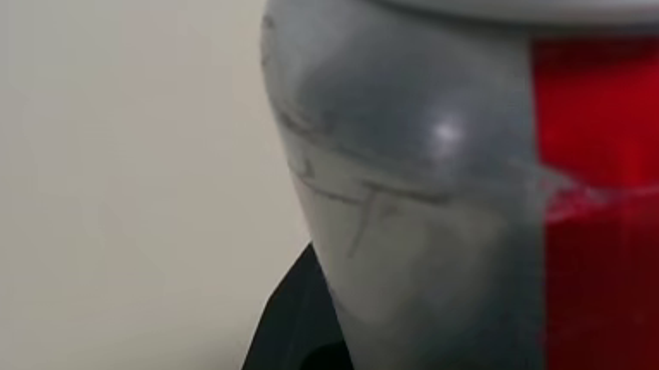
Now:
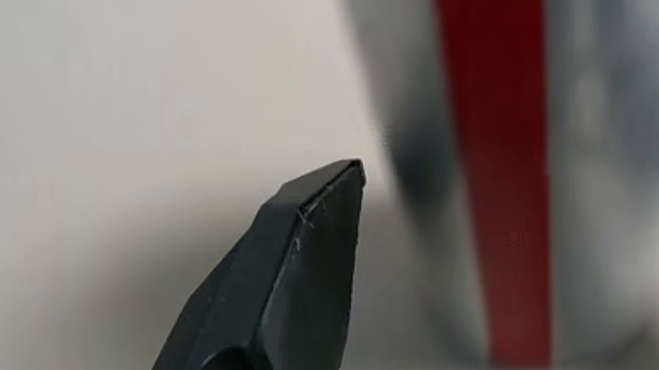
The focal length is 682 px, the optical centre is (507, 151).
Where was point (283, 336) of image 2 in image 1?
on the gripper
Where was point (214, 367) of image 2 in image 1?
on the gripper
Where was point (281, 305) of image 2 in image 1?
on the gripper
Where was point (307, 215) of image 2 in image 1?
on the gripper
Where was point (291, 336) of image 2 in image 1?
on the gripper
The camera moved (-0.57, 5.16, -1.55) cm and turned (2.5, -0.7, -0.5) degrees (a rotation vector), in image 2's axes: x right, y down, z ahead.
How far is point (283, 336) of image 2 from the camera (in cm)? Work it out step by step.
Same point in image 1: it moves with the camera, so can't triangulate
Depth by eye ≈ 8.8 cm
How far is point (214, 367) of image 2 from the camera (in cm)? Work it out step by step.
Same point in image 1: it moves with the camera, so can't triangulate
Depth by eye ≈ 7.8 cm
